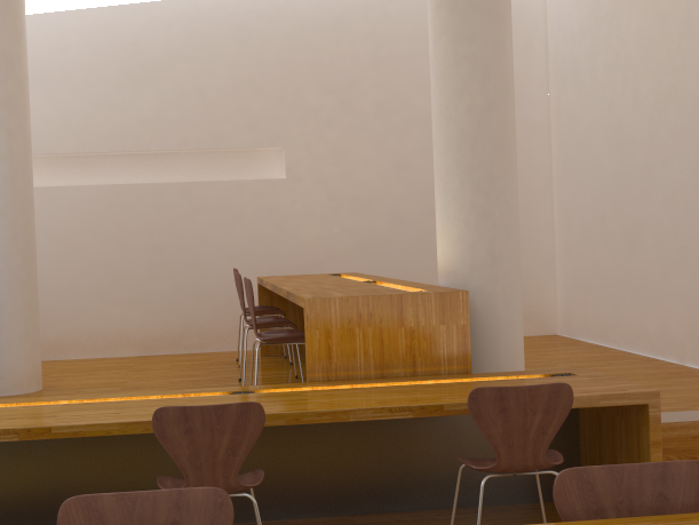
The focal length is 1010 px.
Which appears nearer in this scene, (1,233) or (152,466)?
(152,466)

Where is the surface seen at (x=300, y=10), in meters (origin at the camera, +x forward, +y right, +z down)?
(8.21, -0.40, -2.04)

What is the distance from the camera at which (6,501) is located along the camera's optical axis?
4.33 meters

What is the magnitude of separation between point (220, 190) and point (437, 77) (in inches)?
129

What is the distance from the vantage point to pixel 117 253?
8.01 m

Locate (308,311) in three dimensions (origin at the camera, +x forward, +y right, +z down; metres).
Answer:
(4.58, -0.19, 0.22)

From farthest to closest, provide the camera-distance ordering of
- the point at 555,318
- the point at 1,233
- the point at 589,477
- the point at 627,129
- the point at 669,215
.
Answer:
the point at 555,318
the point at 627,129
the point at 669,215
the point at 1,233
the point at 589,477

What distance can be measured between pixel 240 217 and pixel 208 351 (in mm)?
1111

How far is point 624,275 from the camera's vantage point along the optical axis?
23.9ft

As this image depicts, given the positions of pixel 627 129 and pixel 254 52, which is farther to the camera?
pixel 254 52

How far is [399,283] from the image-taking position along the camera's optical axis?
5.74 m

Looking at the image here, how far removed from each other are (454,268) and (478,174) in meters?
0.49

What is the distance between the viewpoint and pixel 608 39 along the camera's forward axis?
736 cm

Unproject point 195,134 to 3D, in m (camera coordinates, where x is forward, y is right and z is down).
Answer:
(8.09, -1.24, -1.03)

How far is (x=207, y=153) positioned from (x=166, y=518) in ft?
20.7

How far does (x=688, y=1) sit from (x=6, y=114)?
417 cm

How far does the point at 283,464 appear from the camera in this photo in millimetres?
4522

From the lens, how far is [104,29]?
7.96 m

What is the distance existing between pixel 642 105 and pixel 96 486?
174 inches

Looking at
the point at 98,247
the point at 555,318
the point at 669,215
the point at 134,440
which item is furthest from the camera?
the point at 555,318

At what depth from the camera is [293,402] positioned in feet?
13.2

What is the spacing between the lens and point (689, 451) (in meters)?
4.86

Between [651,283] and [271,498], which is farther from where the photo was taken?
[651,283]
